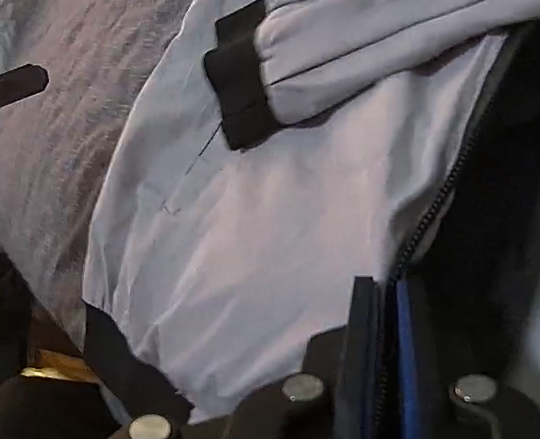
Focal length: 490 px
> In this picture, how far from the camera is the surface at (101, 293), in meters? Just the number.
0.294
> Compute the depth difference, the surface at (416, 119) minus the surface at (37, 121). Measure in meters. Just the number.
-0.403
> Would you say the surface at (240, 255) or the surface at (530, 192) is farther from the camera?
surface at (240, 255)
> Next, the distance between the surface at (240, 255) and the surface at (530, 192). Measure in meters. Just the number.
0.121
